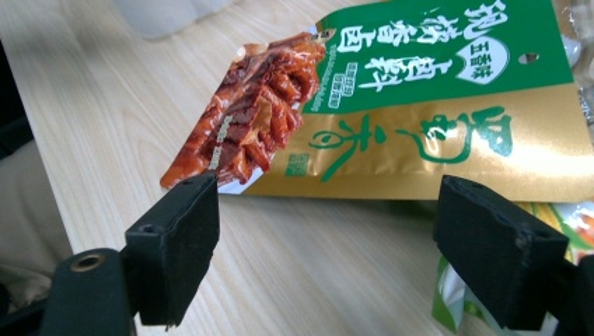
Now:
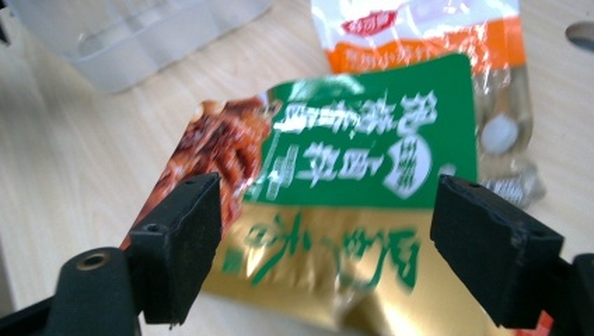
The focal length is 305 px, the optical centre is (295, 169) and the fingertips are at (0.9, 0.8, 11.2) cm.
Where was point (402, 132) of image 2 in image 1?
[470, 36]
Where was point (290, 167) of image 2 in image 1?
[351, 80]
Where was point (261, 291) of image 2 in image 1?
[333, 185]
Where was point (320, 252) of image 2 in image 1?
[396, 142]
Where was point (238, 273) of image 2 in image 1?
[305, 175]
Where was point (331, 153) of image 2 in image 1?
[393, 64]
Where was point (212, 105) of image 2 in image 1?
[254, 47]
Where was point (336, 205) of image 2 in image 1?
[408, 102]
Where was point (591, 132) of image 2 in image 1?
out of view
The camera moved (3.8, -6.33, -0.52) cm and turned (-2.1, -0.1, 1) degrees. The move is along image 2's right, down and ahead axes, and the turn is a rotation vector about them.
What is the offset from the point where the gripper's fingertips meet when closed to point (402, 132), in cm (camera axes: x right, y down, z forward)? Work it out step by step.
In image 1: (470, 36)
Lens distortion: small
Corrected for the turn = (470, 36) rotated by (2.1, 0.1, -1) degrees = (471, 19)
Shift in y = 19 - 132 = -113 px
Pixels from centre = 19 - 169 = -150 px
Depth = (focal length * move down - pixels from centre * move ahead) / shift = (305 * (-6.33) - (-150) * (-0.52)) / (-113) = (-1930.65 - 78) / (-113) = -2008.65 / (-113) = 17.8 cm
Right of the camera = (x - centre x) * depth / focal length = (402 - 295) * 17.8 / 305 = 6.2 cm
Down from the camera = (y - centre y) * depth / focal length = (132 - 169) * 17.8 / 305 = -2.2 cm
From the fingertips = (right, down, depth) - fingertips = (6.2, -2.2, 17.8) - (0.9, 0.8, 11.2) = (5.3, -3.0, 6.6) cm
Is that point where the fingertips would close? no
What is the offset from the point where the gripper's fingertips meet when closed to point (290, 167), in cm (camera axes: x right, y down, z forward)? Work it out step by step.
In image 1: (351, 80)
Lens distortion: small
Corrected for the turn = (351, 80) rotated by (2.1, 0.1, -1) degrees = (351, 67)
Shift in y = 67 - 167 = -100 px
Pixels from centre = 67 - 169 = -102 px
Depth = (focal length * move down - pixels from centre * move ahead) / shift = (305 * (-6.33) - (-102) * (-0.52)) / (-100) = (-1930.65 - 53.04) / (-100) = -1983.69 / (-100) = 19.8 cm
Right of the camera = (x - centre x) * depth / focal length = (290 - 295) * 19.8 / 305 = -0.3 cm
Down from the camera = (y - centre y) * depth / focal length = (167 - 169) * 19.8 / 305 = -0.1 cm
From the fingertips = (right, down, depth) - fingertips = (-0.3, -0.1, 19.8) - (0.9, 0.8, 11.2) = (-1.2, -0.9, 8.6) cm
Is that point where the fingertips would close? no
